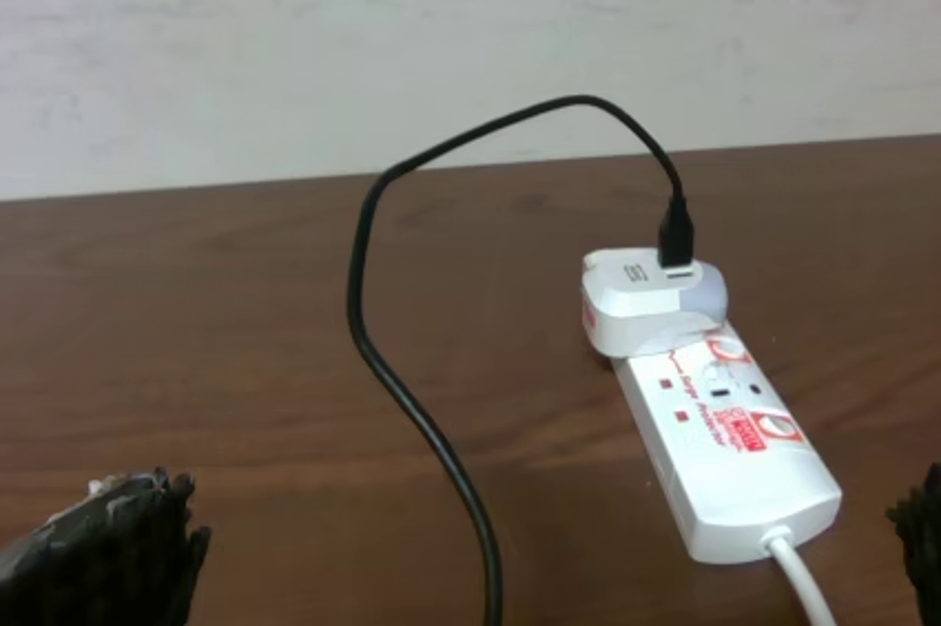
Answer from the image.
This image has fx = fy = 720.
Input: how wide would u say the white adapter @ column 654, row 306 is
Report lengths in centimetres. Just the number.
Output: 6.9
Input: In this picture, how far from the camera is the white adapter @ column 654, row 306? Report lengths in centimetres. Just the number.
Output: 33.9
